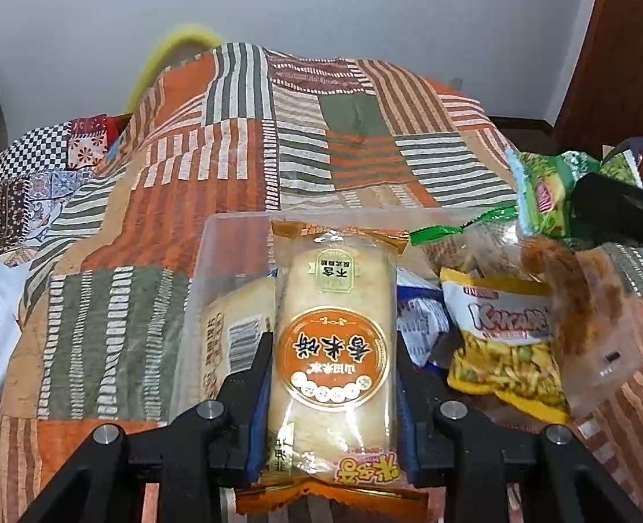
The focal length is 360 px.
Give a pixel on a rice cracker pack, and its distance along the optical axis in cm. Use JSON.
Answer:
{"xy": [333, 359], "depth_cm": 9.4}

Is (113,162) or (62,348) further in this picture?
(113,162)

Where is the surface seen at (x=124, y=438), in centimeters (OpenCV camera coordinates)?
(-4.5, 4.1, 6.6)

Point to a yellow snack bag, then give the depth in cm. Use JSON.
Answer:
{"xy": [501, 348], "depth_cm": 13.9}

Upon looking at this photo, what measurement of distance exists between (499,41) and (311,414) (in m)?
2.00

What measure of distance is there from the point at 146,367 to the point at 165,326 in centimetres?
3.4

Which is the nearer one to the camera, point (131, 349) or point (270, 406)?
point (270, 406)

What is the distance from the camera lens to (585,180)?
4.01 inches

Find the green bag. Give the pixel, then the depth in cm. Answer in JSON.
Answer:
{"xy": [548, 191], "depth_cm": 11.1}

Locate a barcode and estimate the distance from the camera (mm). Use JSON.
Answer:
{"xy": [235, 336], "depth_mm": 158}

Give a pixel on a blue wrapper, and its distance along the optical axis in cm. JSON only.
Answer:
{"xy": [420, 324], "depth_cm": 15.9}

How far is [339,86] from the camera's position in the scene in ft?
1.89

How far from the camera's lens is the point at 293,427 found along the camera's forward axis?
8.4 centimetres

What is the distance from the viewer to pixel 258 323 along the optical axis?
0.508ft

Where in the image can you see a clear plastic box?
(241,249)

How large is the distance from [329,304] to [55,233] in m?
0.40

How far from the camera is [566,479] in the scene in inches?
1.90

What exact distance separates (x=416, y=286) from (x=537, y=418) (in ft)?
0.29

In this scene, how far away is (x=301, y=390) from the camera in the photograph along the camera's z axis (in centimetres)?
8.8

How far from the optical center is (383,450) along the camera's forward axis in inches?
3.26

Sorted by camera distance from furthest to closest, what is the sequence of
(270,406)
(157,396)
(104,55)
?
(104,55) → (157,396) → (270,406)

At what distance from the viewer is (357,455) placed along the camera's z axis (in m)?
0.08

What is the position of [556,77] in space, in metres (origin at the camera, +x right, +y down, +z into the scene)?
(1.468, -1.145, 1.651)
